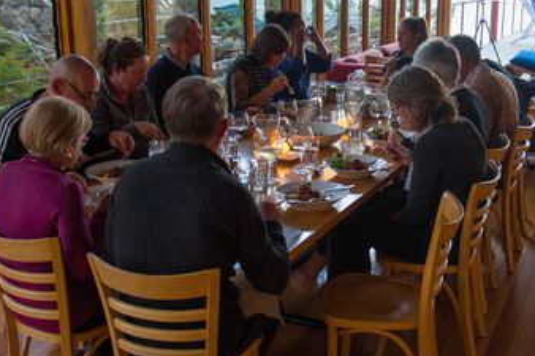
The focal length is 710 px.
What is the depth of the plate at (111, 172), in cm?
290.2
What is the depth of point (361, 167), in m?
3.068
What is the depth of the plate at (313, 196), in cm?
269.9
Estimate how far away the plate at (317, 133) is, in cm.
360.4
